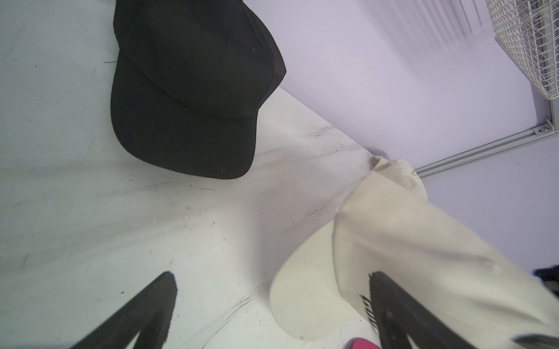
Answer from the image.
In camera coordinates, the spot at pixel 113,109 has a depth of 8.1 in.
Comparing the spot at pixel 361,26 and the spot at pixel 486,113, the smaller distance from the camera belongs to the spot at pixel 361,26.
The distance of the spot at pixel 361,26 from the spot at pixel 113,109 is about 16.4 in.
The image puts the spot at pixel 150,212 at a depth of 8.3 in.
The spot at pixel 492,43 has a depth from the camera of 14.9 in.
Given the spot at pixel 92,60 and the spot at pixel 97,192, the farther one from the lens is the spot at pixel 92,60.
